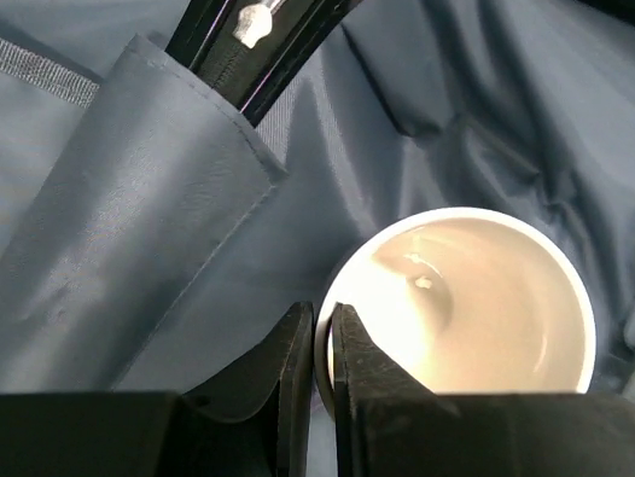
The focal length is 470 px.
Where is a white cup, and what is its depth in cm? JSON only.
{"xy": [483, 314], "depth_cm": 17.7}
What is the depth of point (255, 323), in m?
0.238
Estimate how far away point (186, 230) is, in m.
0.195
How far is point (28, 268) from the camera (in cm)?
17.3
